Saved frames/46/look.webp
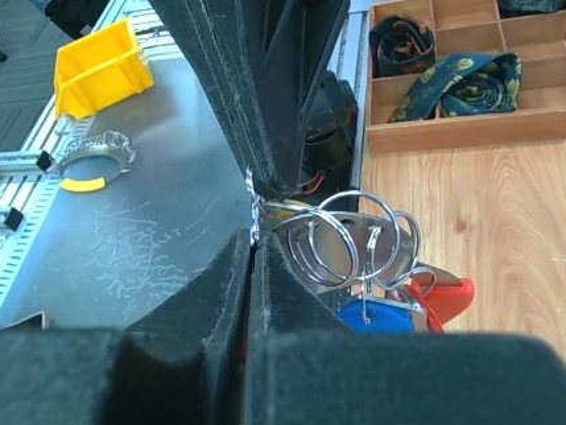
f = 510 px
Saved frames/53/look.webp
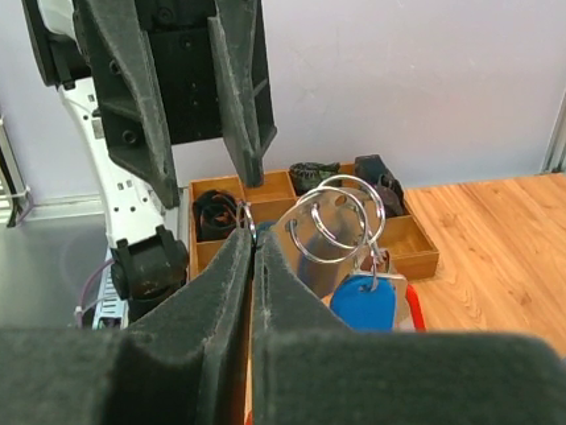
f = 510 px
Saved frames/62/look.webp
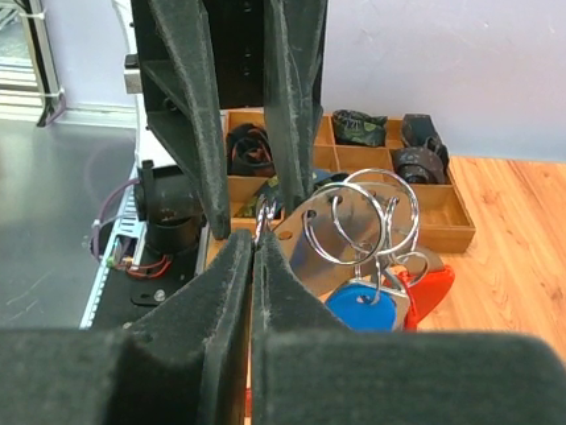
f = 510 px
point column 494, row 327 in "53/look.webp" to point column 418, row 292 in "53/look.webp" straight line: 10.8cm
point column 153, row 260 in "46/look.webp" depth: 65.8cm
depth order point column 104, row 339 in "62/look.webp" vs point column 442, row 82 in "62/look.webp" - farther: point column 442, row 82 in "62/look.webp"
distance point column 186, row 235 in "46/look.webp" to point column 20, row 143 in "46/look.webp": 215.6cm
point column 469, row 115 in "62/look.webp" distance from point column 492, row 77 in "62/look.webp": 7.9cm
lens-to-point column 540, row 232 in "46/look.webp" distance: 53.8cm
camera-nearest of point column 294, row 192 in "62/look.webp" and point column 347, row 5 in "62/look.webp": point column 294, row 192 in "62/look.webp"
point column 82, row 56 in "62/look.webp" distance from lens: 82.0cm
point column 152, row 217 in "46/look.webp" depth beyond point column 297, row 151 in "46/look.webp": 54.8cm
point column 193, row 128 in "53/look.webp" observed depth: 22.9cm
